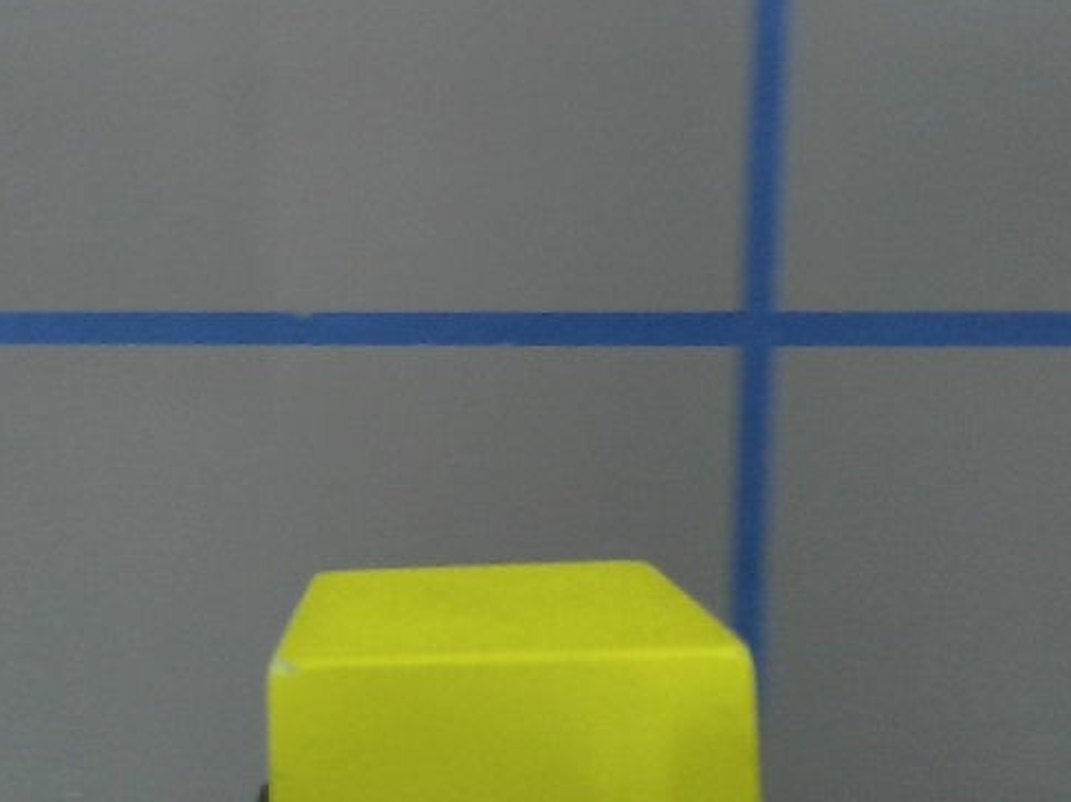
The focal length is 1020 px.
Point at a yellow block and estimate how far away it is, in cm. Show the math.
Pixel: (514, 681)
Edges: (269, 681), (752, 681)
Size in the image = 752 - 269 = 483 px
Actual size ~ 4.9 cm
Distance = focal length * actual size / size in the image = 1020 * 4.9 / 483 = 10.3 cm
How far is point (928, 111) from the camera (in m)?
0.280
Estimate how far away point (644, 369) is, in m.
0.284
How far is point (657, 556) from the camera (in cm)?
28.2
